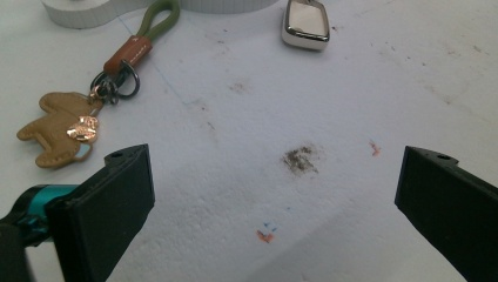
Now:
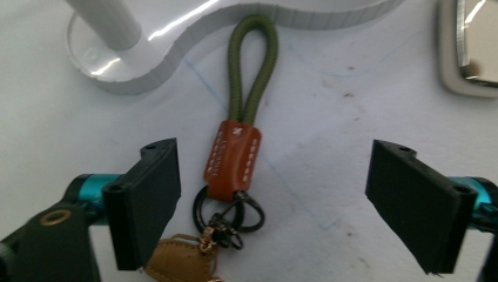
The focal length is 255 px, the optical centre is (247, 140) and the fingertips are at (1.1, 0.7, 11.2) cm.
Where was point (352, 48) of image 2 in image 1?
[228, 23]
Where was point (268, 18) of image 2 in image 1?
[175, 1]
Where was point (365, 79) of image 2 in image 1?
[234, 36]
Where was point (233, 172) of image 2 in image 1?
[124, 54]
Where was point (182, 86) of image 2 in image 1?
[112, 28]
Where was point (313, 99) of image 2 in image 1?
[196, 41]
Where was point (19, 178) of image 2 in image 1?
out of view
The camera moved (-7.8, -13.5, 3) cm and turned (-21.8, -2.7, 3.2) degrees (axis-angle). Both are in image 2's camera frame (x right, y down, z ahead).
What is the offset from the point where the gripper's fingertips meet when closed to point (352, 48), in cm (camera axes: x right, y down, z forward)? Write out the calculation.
Same point in image 1: (228, 23)
Lens distortion: small
With the camera's turn undone = (228, 23) rotated by (21.8, 2.7, -3.2) degrees = (224, -126)
Disparity in y = -126 - 48 = -174 px
Pixels from centre = -126 - 140 = -266 px
Depth = (focal length * move down - pixels from centre * move ahead) / disparity = (255 * (-13.5) - (-266) * 3) / (-174) = (-3442.5 - (-798)) / (-174) = -2644.5 / (-174) = 15.2 cm
Right of the camera = (x - centre x) * depth / focal length = (352 - 247) * 15.2 / 255 = 6.3 cm
Down from the camera = (y - centre y) * depth / focal length = (48 - 140) * 15.2 / 255 = -5.5 cm
From the fingertips = (right, down, depth) - fingertips = (6.3, -5.5, 15.2) - (1.1, 0.7, 11.2) = (5.2, -6.2, 4.0) cm
Between the fingers? no
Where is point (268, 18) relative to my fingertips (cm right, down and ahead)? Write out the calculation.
Same point in image 1: (175, 1)
Lens distortion: small
With the camera's turn undone = (175, 1) rotated by (21.8, 2.7, -3.2) degrees = (151, -157)
Disparity in y = -157 - 18 = -175 px
Pixels from centre = -157 - 140 = -297 px
Depth = (focal length * move down - pixels from centre * move ahead) / disparity = (255 * (-13.5) - (-297) * 3) / (-175) = (-3442.5 - (-891)) / (-175) = -2551.5 / (-175) = 14.6 cm
Right of the camera = (x - centre x) * depth / focal length = (268 - 247) * 14.6 / 255 = 1.2 cm
Down from the camera = (y - centre y) * depth / focal length = (18 - 140) * 14.6 / 255 = -7.0 cm
From the fingertips = (right, down, depth) - fingertips = (1.2, -7.0, 14.6) - (1.1, 0.7, 11.2) = (0.1, -7.7, 3.4) cm
Between the fingers? no
